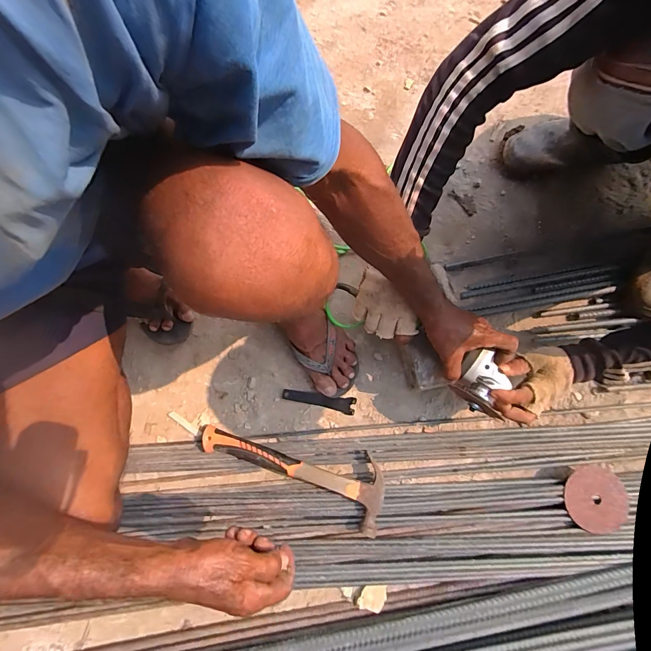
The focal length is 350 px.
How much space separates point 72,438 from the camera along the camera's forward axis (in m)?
0.39

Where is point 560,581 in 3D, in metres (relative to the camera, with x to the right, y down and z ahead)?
(0.378, 0.413, 0.565)

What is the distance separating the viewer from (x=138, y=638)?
0.62 m

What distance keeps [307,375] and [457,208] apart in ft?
1.58

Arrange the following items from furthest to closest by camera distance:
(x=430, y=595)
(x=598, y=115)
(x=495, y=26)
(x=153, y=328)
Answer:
(x=153, y=328), (x=430, y=595), (x=598, y=115), (x=495, y=26)

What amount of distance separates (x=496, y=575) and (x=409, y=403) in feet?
0.99

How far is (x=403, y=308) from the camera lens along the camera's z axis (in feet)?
1.71

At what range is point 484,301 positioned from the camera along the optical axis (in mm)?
698

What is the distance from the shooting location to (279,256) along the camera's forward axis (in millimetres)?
215

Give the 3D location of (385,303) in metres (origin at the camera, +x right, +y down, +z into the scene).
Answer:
(0.091, -0.032, 0.529)

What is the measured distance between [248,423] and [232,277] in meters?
0.51

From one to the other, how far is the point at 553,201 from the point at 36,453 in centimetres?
94.0

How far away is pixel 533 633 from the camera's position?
54.9 cm

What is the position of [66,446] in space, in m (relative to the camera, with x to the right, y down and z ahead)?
(-0.282, 0.132, 0.381)

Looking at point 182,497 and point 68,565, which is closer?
point 68,565

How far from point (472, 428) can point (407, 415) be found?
11.8cm

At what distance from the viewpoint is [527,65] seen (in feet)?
1.16

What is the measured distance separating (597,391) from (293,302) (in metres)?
0.70

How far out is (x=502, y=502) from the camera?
0.61 metres

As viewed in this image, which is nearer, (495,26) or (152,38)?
(152,38)

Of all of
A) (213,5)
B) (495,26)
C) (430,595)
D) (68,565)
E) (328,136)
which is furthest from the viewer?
(430,595)

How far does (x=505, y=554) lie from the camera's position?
0.58 metres

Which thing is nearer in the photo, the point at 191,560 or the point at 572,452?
the point at 191,560
